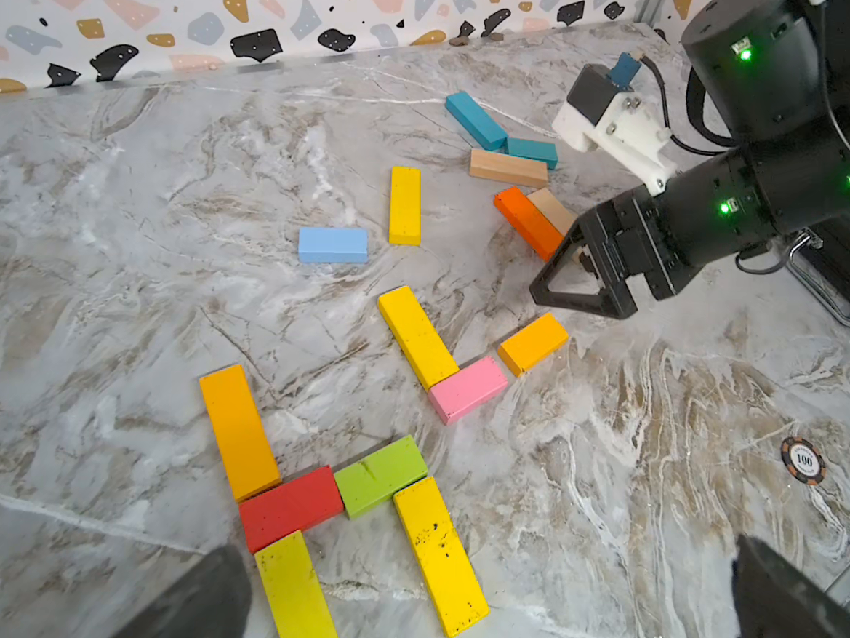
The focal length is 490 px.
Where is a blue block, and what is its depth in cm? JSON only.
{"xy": [333, 245], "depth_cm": 43.9}
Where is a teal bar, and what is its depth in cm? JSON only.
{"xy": [473, 120], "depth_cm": 57.8}
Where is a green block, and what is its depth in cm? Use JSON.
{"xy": [380, 476], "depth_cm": 34.2}
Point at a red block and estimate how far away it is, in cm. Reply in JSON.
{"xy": [292, 508], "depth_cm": 32.0}
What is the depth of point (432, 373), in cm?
39.2
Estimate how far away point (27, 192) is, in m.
0.423
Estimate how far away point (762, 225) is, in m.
0.272
